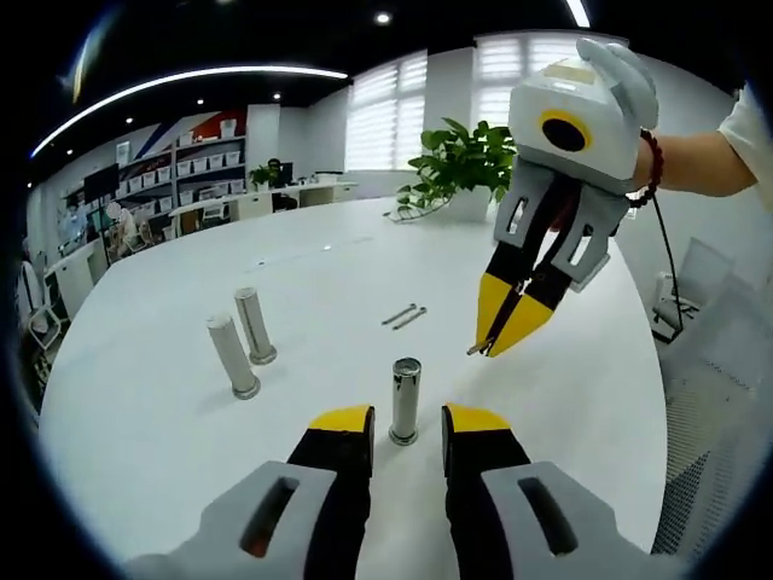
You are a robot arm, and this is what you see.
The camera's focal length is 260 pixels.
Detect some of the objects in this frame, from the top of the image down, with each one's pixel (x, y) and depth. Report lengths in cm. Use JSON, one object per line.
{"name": "white window blind", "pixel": [385, 112], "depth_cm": 304.1}
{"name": "white storage bin", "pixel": [227, 127], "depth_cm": 321.8}
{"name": "white storage bin", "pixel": [232, 158], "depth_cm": 360.2}
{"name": "white storage bin", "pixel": [216, 160], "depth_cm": 338.4}
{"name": "green potted plant", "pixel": [461, 169], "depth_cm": 70.9}
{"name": "silver metal cylinder", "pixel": [222, 331], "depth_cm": 13.3}
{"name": "silver metal cylinder", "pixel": [262, 352], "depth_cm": 19.1}
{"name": "silver metal cylinder", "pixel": [404, 429], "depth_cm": 13.7}

